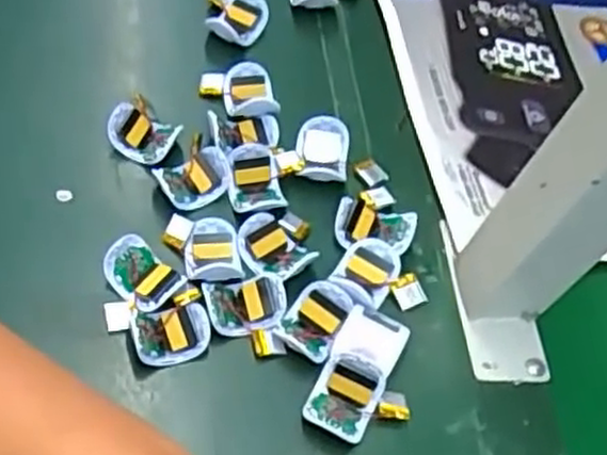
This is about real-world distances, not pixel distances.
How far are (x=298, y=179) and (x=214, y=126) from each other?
0.059m

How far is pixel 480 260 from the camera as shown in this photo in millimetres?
418

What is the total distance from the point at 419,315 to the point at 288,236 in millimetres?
82

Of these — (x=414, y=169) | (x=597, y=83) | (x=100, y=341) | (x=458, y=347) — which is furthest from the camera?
(x=414, y=169)

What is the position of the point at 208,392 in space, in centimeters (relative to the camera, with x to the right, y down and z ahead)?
(-4.9, 8.5, 39.4)

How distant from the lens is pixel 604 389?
597mm

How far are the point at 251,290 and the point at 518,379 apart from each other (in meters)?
0.144

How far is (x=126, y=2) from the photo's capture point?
21.18 inches

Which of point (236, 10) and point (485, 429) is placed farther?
point (236, 10)

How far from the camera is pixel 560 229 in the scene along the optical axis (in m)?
0.368

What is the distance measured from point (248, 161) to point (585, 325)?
274mm

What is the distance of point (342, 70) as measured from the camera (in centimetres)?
52.8

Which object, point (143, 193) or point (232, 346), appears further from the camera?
point (143, 193)

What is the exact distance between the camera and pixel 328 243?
0.447m

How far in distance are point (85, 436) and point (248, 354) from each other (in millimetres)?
137

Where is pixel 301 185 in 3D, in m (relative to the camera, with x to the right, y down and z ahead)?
(-0.004, -0.024, 0.468)

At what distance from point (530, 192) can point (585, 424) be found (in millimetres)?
305

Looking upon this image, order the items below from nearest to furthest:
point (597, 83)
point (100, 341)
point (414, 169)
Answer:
point (597, 83) < point (100, 341) < point (414, 169)

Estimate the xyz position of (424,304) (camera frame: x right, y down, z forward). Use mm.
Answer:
(62, 42, 439)

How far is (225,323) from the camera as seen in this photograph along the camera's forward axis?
40.4cm

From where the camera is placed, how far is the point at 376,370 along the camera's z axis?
15.45 inches

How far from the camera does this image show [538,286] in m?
0.411

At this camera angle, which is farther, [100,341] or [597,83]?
[100,341]
